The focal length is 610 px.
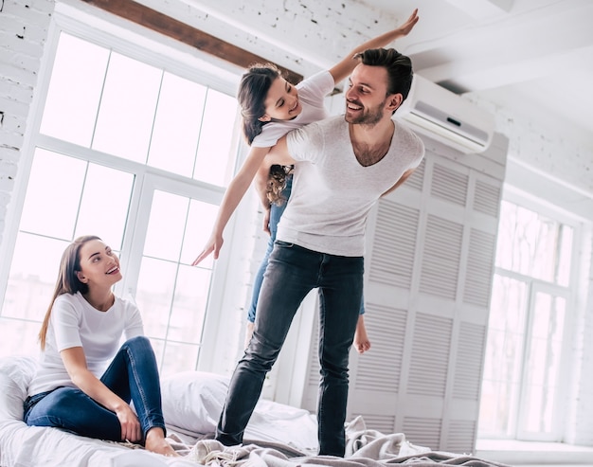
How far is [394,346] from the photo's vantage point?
427 centimetres

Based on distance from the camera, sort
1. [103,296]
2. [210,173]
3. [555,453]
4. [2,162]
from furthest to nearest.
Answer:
[555,453]
[210,173]
[2,162]
[103,296]

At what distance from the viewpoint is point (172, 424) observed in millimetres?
2674

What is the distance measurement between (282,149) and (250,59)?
6.31 feet

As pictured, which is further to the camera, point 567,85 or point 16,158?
point 567,85

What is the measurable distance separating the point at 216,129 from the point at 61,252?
125cm

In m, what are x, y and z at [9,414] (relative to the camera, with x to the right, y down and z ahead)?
(-1.00, 0.63, 2.11)

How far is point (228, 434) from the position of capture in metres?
2.03

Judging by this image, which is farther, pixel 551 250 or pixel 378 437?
pixel 551 250

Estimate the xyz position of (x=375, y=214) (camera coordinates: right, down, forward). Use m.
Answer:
(0.55, -0.13, 4.19)

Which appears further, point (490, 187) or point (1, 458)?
point (490, 187)

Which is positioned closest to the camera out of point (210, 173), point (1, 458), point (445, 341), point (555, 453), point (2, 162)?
point (1, 458)

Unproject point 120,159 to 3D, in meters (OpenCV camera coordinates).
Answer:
(-1.01, -0.42, 3.48)

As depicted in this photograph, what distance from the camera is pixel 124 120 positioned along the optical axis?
3539mm

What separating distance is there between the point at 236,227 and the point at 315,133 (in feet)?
6.58

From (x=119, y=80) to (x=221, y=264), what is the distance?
1.27 meters

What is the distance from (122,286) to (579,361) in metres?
4.96

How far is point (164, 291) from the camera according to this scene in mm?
3654

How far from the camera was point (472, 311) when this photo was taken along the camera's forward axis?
15.6 feet

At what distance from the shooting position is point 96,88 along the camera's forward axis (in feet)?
11.3

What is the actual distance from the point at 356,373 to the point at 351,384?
0.08m

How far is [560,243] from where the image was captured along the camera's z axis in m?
6.44

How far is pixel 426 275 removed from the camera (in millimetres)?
4484
